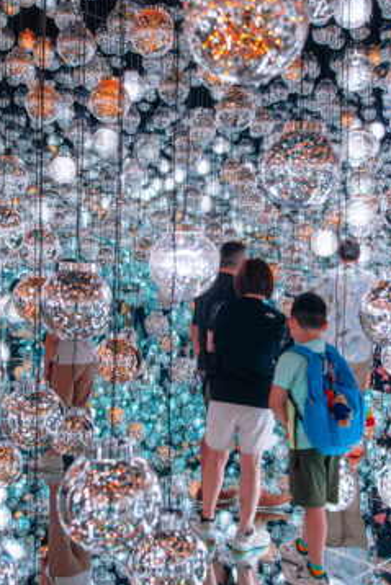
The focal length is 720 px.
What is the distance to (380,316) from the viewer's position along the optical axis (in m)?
2.16

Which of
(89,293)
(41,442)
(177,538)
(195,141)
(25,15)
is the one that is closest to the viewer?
(177,538)

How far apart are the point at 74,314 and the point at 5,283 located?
7212mm

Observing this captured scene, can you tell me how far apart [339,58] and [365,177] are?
1.93m

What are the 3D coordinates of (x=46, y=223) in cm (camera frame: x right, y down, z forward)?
(-100, -47, 488)

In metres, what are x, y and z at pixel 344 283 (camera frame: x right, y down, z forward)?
(0.94, -0.06, 4.59)

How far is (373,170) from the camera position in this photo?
6044 millimetres

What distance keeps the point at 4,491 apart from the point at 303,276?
10.3 feet

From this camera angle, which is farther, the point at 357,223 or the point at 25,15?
the point at 25,15

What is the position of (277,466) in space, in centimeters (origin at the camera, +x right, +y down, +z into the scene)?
(58, 125, 517)

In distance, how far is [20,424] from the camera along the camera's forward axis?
256 centimetres

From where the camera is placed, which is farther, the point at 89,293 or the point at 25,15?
the point at 25,15

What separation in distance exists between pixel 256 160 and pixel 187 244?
8592 millimetres

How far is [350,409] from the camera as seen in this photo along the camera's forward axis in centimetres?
318

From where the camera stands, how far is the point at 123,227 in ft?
26.5

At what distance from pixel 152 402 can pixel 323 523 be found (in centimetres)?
459

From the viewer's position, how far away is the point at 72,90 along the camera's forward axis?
7.89 meters

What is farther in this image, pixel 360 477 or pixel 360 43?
pixel 360 43

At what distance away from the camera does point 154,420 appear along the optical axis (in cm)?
684

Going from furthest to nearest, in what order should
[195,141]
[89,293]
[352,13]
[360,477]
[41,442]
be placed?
[195,141] > [360,477] > [352,13] > [41,442] > [89,293]

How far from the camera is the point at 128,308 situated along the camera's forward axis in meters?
10.1

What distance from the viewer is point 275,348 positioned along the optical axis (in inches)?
144

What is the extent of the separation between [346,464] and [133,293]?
5.56m
